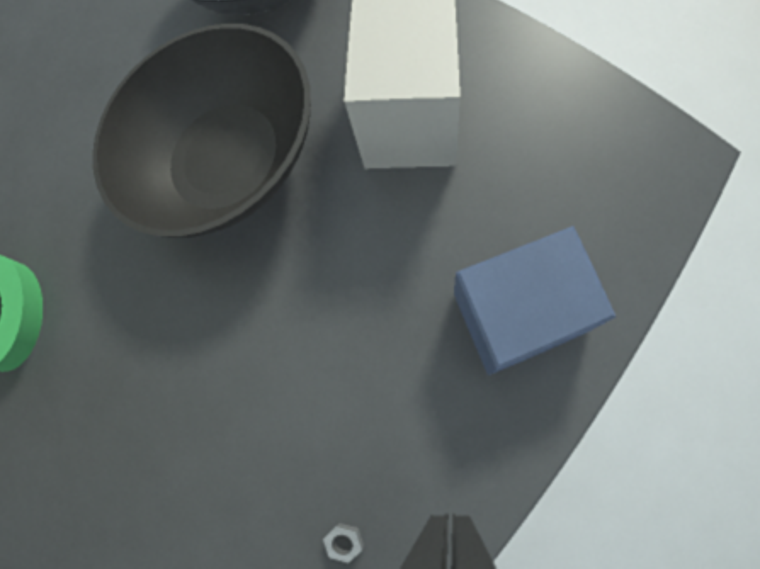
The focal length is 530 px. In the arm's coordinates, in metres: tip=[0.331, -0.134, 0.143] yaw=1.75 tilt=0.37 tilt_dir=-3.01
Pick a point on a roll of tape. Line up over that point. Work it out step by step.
Roll of tape: at (14, 320)
Where the gripper would land: (446, 479)
Offset right in the picture: about -0.248 m
Offset up in the picture: about 0.058 m
Picture right, in the arm's axes = (cos(yaw), sin(yaw)) = (cos(1.75), sin(1.75)) = (-0.178, 0.984)
Picture up, in the arm's axes = (-sin(yaw), cos(yaw)) = (-0.984, -0.178)
Move = offset right * picture right + offset up * picture up = -0.248 * (-0.178, 0.984) + 0.058 * (-0.984, -0.178) = (-0.013, -0.254) m
Target = tip + move = (0.331, -0.134) + (-0.013, -0.254) = (0.318, -0.388) m
Distance to move = sqrt((-0.013)^2 + (-0.254)^2) = 0.254 m
Already lined up (within 0.02 m)? 0.254 >= 0.02, so no
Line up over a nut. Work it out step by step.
Nut: at (335, 549)
Where the gripper would land: (446, 479)
Offset right in the picture: about -0.051 m
Offset up in the picture: about -0.038 m
Picture right, in the arm's axes = (cos(yaw), sin(yaw)) = (cos(1.75), sin(1.75)) = (-0.178, 0.984)
Picture up, in the arm's axes = (-sin(yaw), cos(yaw)) = (-0.984, -0.178)
Move = offset right * picture right + offset up * picture up = -0.051 * (-0.178, 0.984) + (-0.038) * (-0.984, -0.178) = (0.046, -0.043) m
Target = tip + move = (0.331, -0.134) + (0.046, -0.043) = (0.377, -0.177) m
Distance to move = sqrt(0.046^2 + (-0.043)^2) = 0.063 m
Already lined up (within 0.02 m)? 0.063 >= 0.02, so no
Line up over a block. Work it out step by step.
Block: at (531, 299)
Where the gripper would land: (446, 479)
Offset right in the picture: about 0.033 m
Offset up in the picture: about 0.078 m
Picture right, in the arm's axes = (cos(yaw), sin(yaw)) = (cos(1.75), sin(1.75)) = (-0.178, 0.984)
Picture up, in the arm's axes = (-sin(yaw), cos(yaw)) = (-0.984, -0.178)
Move = offset right * picture right + offset up * picture up = 0.033 * (-0.178, 0.984) + 0.078 * (-0.984, -0.178) = (-0.083, 0.019) m
Target = tip + move = (0.331, -0.134) + (-0.083, 0.019) = (0.248, -0.115) m
Distance to move = sqrt((-0.083)^2 + 0.019^2) = 0.085 m
Already lined up (within 0.02 m)? 0.085 >= 0.02, so no
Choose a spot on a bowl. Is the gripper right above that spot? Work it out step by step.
Bowl: at (203, 131)
Where the gripper would land: (446, 479)
Offset right in the picture: about -0.145 m
Offset up in the picture: about 0.178 m
Picture right, in the arm's axes = (cos(yaw), sin(yaw)) = (cos(1.75), sin(1.75)) = (-0.178, 0.984)
Picture up, in the arm's axes = (-sin(yaw), cos(yaw)) = (-0.984, -0.178)
Move = offset right * picture right + offset up * picture up = -0.145 * (-0.178, 0.984) + 0.178 * (-0.984, -0.178) = (-0.149, -0.174) m
Target = tip + move = (0.331, -0.134) + (-0.149, -0.174) = (0.182, -0.308) m
Distance to move = sqrt((-0.149)^2 + (-0.174)^2) = 0.229 m
Lined up (within 0.02 m)? 0.229 >= 0.02, so no
